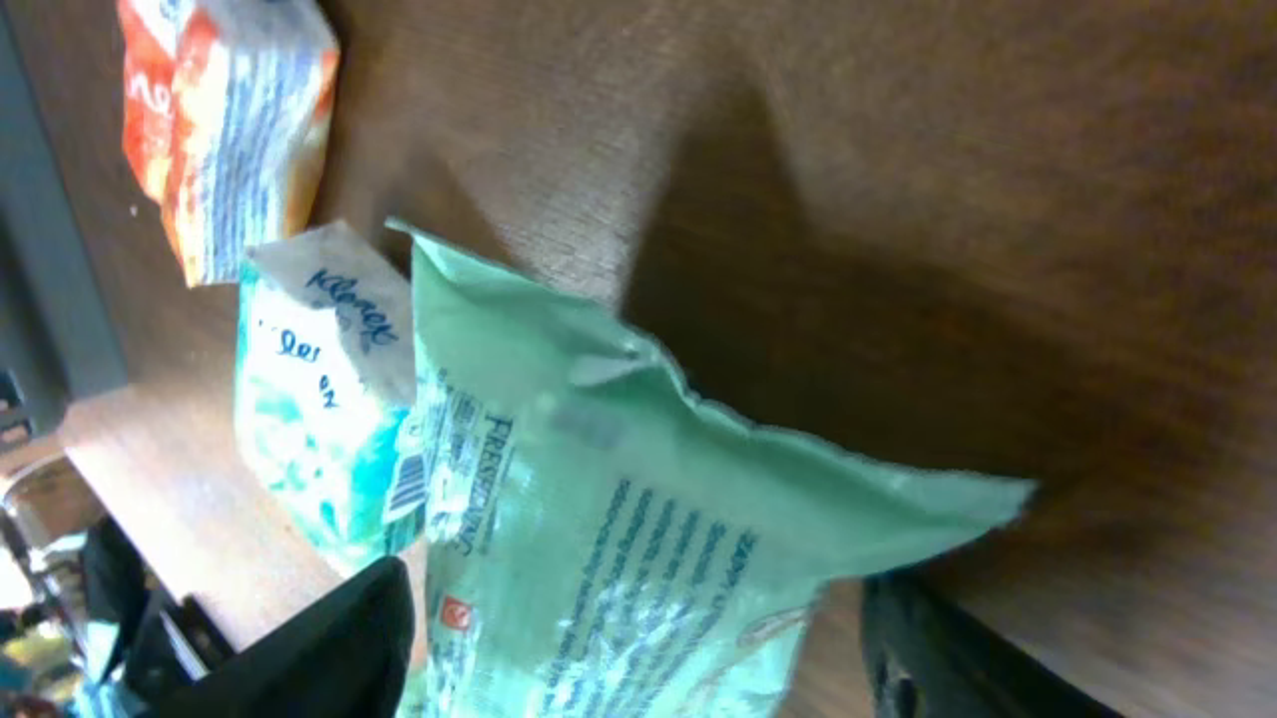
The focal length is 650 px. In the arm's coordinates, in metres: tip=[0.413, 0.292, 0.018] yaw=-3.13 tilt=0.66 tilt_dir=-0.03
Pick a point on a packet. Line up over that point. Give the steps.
Packet: at (649, 525)
Going straight down, the gripper lands at: (631, 594)
Gap right in the image ≈ 0.009 m
Gap up in the image ≈ 0.023 m
Image right, in the arm's axes = (cos(yaw), sin(yaw)) = (cos(-3.13), sin(-3.13)) = (-1.000, -0.012)
Image up, in the arm's axes = (-sin(yaw), cos(yaw)) = (0.012, -1.000)
Move = gap right · image right + gap up · image up = 0.009 · (-1.000, -0.012) + 0.023 · (0.012, -1.000) = (-0.009, -0.023) m
Goal = tip + move = (0.413, 0.292) + (-0.009, -0.023) = (0.404, 0.269) m
Distance to move = √((-0.009)² + (-0.023)²) = 0.025 m
Lined up before moving (within 0.02 m)? 0.025 ≥ 0.02, so no
